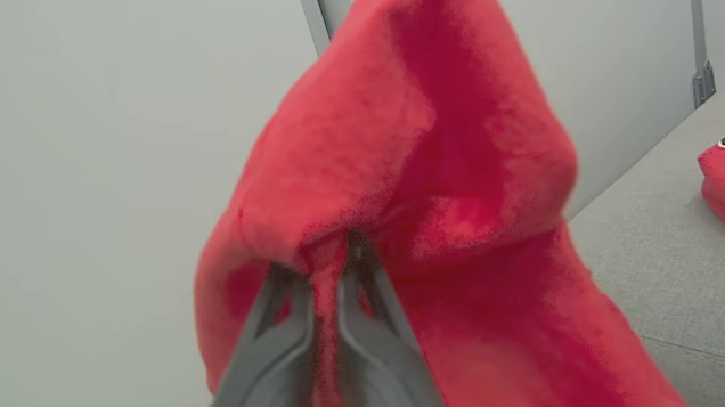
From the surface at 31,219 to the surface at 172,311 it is 0.176 metres.
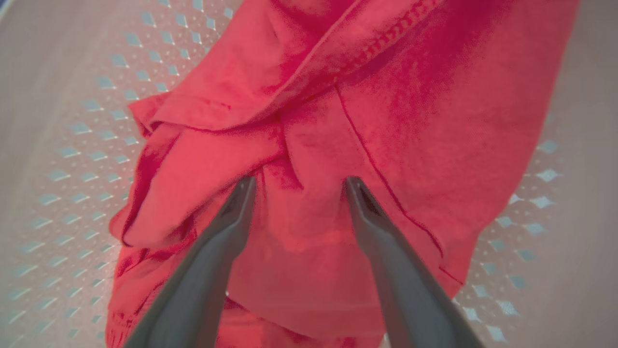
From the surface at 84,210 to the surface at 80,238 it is 0.020 metres.
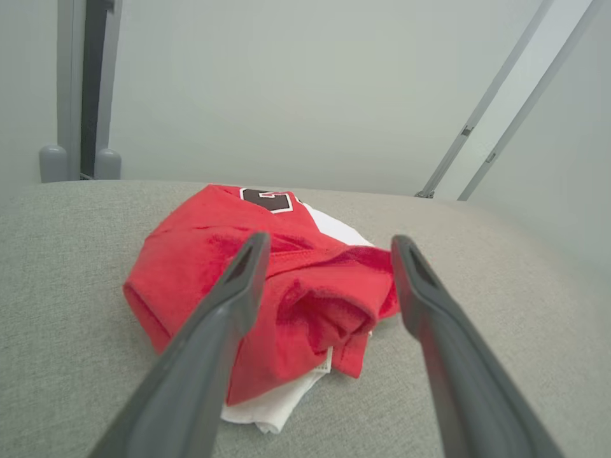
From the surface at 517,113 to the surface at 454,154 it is 0.240 metres.
